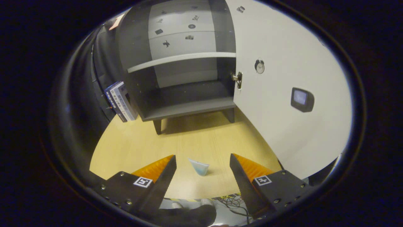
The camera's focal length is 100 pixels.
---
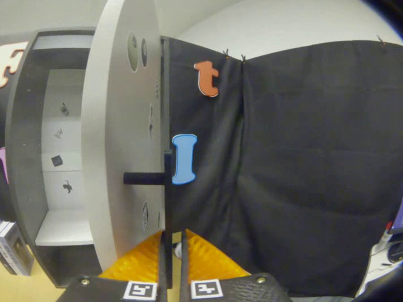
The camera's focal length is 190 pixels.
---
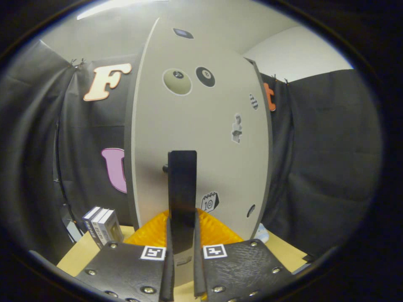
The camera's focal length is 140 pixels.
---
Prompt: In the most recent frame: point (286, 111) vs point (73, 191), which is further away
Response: point (286, 111)

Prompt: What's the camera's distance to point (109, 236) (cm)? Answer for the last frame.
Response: 35.3

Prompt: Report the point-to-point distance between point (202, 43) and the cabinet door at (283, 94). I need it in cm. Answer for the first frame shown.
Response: 50.7

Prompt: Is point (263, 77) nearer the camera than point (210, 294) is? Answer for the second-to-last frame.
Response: no

